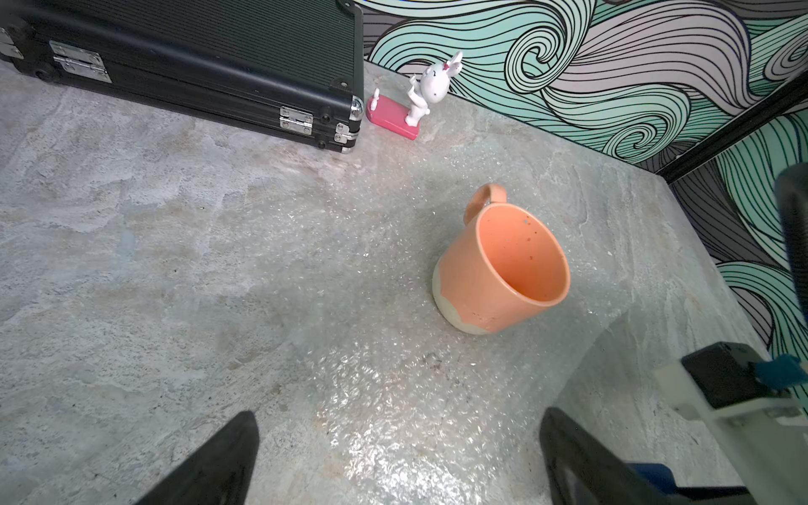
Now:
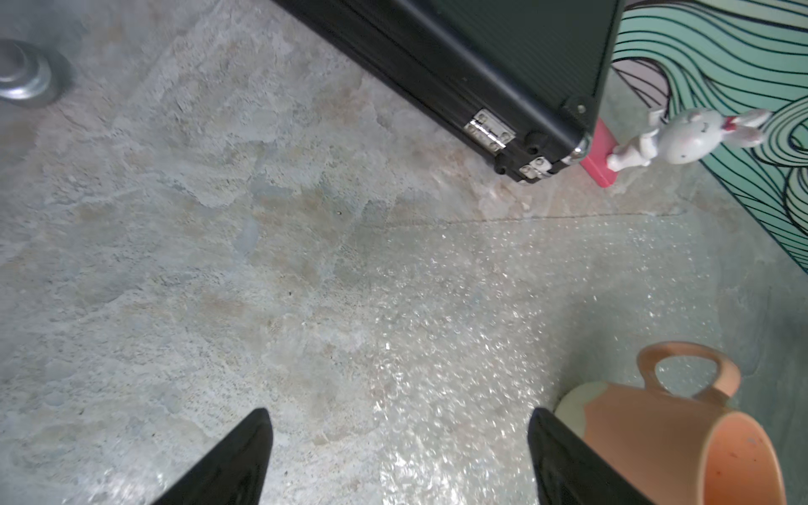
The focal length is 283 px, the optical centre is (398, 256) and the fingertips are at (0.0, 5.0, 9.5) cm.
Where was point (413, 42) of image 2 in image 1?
[211, 80]
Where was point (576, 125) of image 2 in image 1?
[345, 94]
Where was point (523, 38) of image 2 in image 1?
[289, 57]
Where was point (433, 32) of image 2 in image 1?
[220, 69]
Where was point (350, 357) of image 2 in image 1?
[242, 299]
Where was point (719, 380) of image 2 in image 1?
[491, 194]
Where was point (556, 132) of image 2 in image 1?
[333, 102]
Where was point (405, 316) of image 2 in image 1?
[281, 257]
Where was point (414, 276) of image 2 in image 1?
[278, 230]
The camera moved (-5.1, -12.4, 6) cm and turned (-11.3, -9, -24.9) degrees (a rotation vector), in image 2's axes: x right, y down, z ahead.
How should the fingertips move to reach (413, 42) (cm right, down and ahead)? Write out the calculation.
Same point in image 1: (211, 80)
Lens distortion: small
Without the rotation = (211, 80) rotated by (11.3, 9, 24.9) degrees = (351, -56)
Shift in y = -56 - 42 = -98 px
Pixels from centre = -56 - 256 = -312 px
Depth = (focal length * move down - pixels from centre * move ahead) / shift = (283 * (-12.4) - (-312) * 6) / (-98) = (-3509.2 - (-1872)) / (-98) = -1637.2 / (-98) = 16.7 cm
Right of the camera ≈ 0.8 cm
Down from the camera ≈ -11.8 cm
From the fingertips = (right, down, depth) - fingertips = (0.8, -11.8, 16.7) - (0.0, 5.0, 9.5) = (0.8, -16.8, 7.2) cm
Between the fingers? no
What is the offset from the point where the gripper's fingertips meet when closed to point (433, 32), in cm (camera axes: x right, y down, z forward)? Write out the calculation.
Same point in image 1: (220, 69)
Lens distortion: small
Without the rotation = (220, 69) rotated by (11.3, 9, 24.9) degrees = (364, -66)
Shift in y = -66 - 32 = -98 px
Pixels from centre = -66 - 256 = -322 px
Depth = (focal length * move down - pixels from centre * move ahead) / shift = (283 * (-12.4) - (-322) * 6) / (-98) = (-3509.2 - (-1932)) / (-98) = -1577.2 / (-98) = 16.1 cm
Right of the camera ≈ 2.0 cm
Down from the camera ≈ -12.0 cm
From the fingertips = (right, down, depth) - fingertips = (2.0, -12.0, 16.1) - (0.0, 5.0, 9.5) = (2.0, -17.0, 6.6) cm
Between the fingers? no
